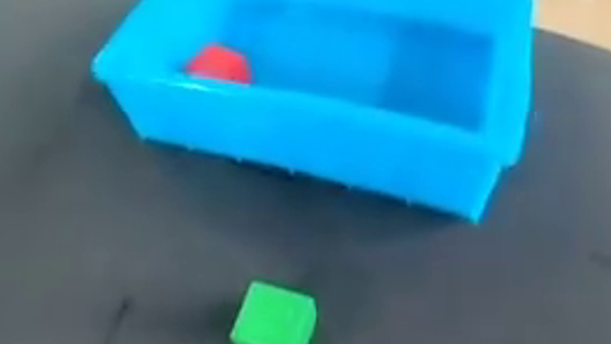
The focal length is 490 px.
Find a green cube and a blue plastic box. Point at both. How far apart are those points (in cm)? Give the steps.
Green cube: pixel (277, 319), depth ≈ 21.9 cm
Blue plastic box: pixel (386, 40), depth ≈ 31.9 cm
Difference in the image plane ≈ 19.1 cm
Depth difference = 31.9 - 21.9 = 10.0 cm
Total distance = √(difference in the image plane² + depth difference²) = √(19.1² + 10.0²) = 21.6 cm
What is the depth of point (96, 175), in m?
0.305
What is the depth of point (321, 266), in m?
0.257
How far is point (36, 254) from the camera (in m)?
0.283
